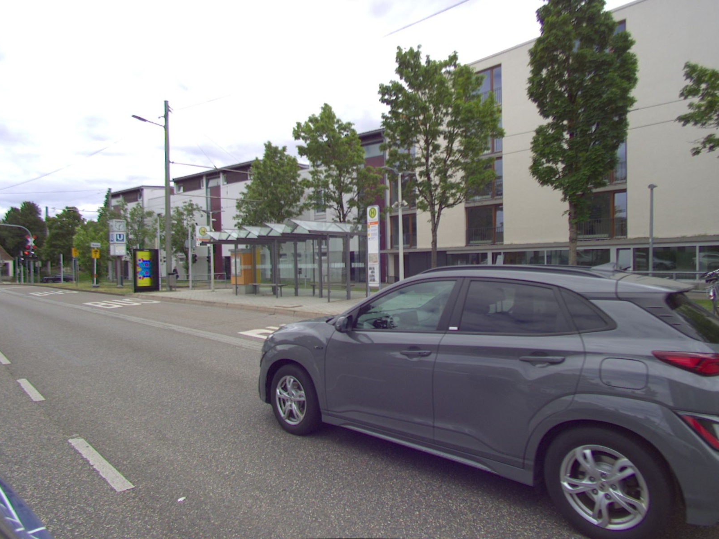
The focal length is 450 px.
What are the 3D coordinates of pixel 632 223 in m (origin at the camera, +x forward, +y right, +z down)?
(21.93, 13.27, -2.21)

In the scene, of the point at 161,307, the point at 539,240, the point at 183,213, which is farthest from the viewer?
the point at 183,213

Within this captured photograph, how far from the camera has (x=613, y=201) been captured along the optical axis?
74.5 ft

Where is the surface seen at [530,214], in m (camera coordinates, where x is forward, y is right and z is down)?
(25.49, 9.65, -3.06)

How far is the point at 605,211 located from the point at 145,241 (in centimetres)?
4833

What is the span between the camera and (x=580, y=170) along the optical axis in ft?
59.0

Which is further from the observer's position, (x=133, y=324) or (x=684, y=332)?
(x=133, y=324)

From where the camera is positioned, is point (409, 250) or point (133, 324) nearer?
point (133, 324)

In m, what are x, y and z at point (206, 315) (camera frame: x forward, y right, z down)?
(14.53, -4.96, 1.44)

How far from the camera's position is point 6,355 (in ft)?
26.2

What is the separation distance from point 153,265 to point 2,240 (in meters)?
66.5

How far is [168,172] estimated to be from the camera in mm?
24506

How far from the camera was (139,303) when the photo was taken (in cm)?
1991

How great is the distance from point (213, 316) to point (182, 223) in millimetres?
38410

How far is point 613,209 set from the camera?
2268 cm

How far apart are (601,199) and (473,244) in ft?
24.4

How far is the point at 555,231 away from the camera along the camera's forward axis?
2450 cm

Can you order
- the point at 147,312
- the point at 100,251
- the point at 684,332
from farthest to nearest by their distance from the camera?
1. the point at 100,251
2. the point at 147,312
3. the point at 684,332

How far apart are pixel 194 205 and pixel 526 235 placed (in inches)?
1375

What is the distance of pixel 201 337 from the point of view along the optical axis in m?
10.2

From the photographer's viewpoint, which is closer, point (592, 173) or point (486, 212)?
point (592, 173)

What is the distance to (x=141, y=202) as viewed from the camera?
53.5m

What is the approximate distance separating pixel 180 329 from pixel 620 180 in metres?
21.4
